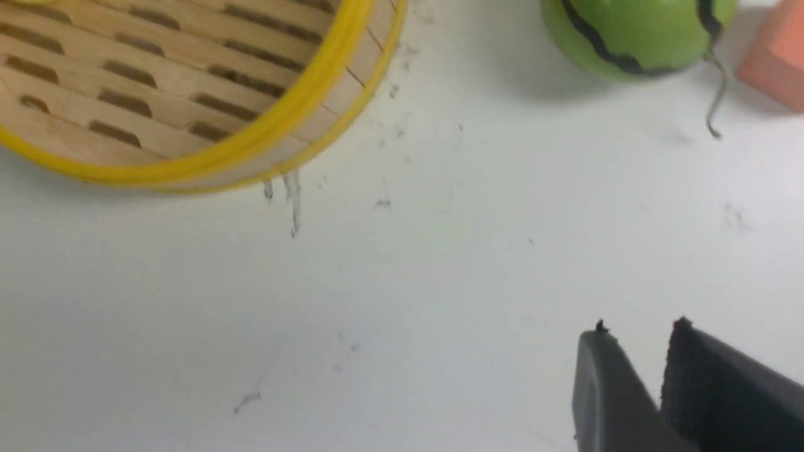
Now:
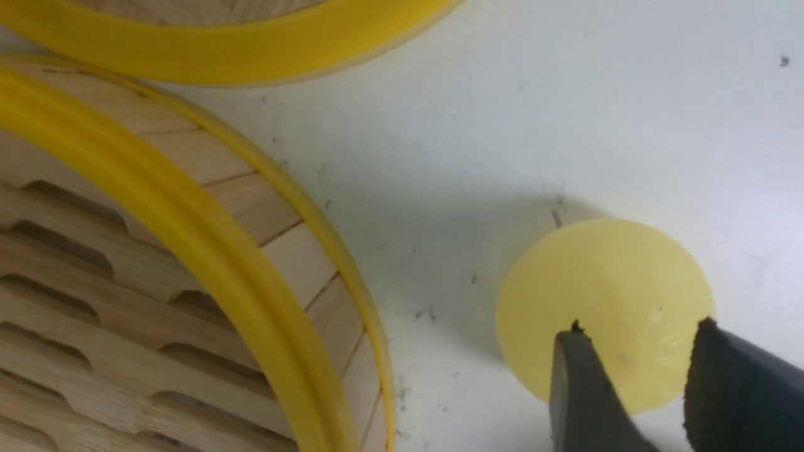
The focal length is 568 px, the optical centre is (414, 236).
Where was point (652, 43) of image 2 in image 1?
out of view
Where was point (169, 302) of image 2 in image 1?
out of view
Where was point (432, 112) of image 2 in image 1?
out of view
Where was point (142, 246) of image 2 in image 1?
out of view
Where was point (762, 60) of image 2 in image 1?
out of view
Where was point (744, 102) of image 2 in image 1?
out of view
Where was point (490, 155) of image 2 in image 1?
out of view
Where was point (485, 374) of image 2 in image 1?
out of view
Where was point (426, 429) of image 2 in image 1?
out of view
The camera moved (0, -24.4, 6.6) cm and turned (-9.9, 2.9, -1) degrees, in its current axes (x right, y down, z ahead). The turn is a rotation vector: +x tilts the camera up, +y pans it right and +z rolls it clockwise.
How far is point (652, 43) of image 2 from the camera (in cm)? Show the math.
Match in image 1: out of view, so can't triangulate
Depth ≈ 16.2 cm
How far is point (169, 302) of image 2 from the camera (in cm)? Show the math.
Match in image 1: out of view, so can't triangulate
Depth ≈ 15.9 cm
